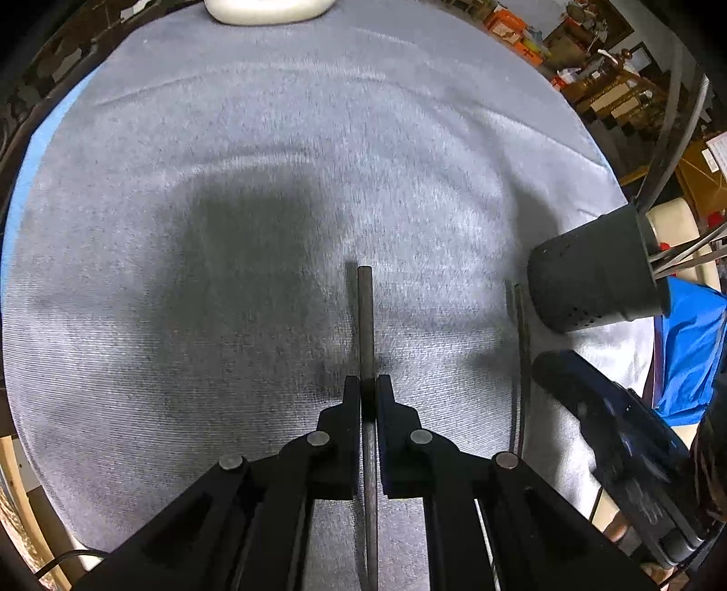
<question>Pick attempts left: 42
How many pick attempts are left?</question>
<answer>42 pick attempts</answer>
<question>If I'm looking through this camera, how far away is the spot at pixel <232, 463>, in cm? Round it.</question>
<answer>7</answer>
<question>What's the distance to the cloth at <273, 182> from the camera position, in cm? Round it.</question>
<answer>14</answer>
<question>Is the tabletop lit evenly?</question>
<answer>No, soft shadows darken parts of the grey cloth.</answer>
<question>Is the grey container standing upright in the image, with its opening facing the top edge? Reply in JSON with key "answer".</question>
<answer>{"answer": "no"}</answer>
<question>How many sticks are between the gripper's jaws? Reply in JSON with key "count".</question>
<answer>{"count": 1}</answer>
